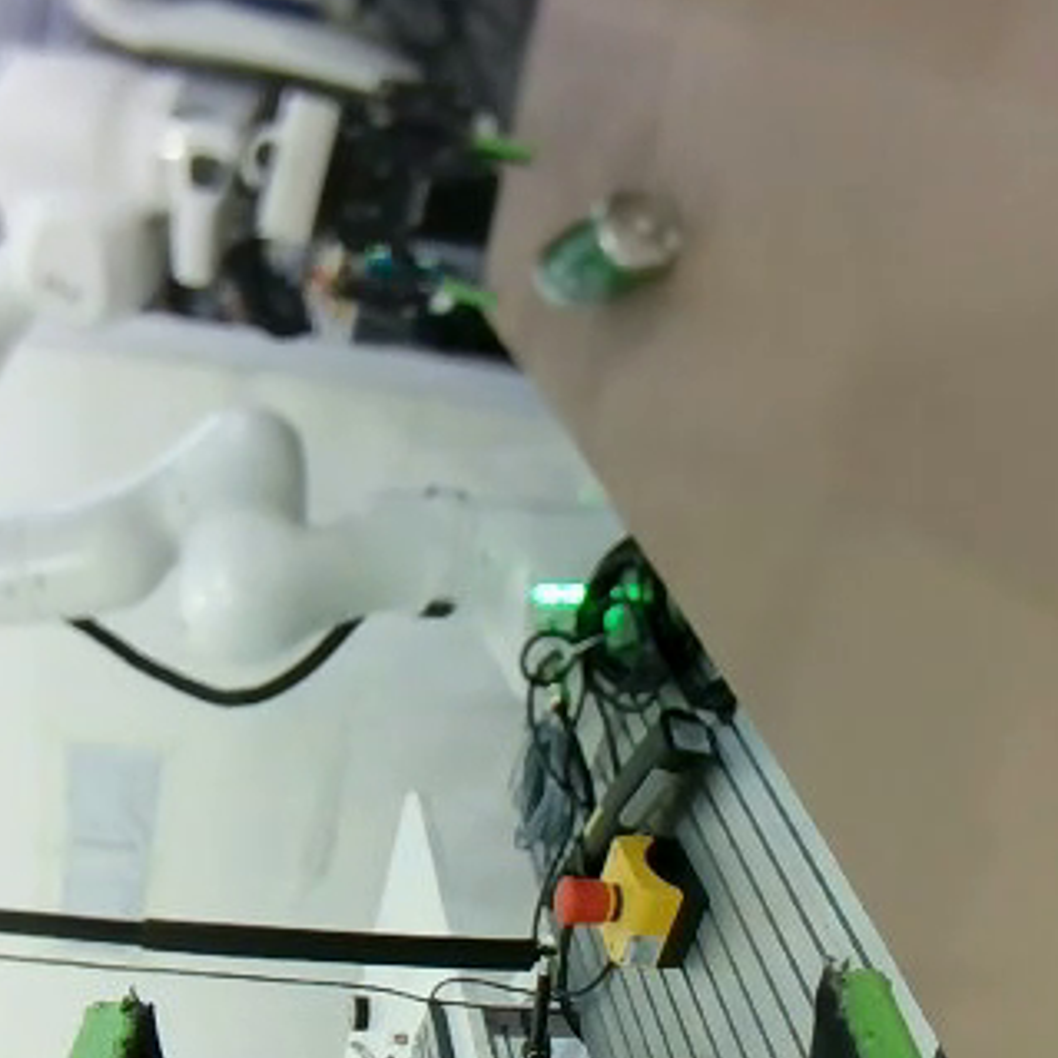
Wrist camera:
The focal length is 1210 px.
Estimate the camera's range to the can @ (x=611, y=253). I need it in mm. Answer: 696 mm
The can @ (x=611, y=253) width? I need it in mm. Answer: 51 mm
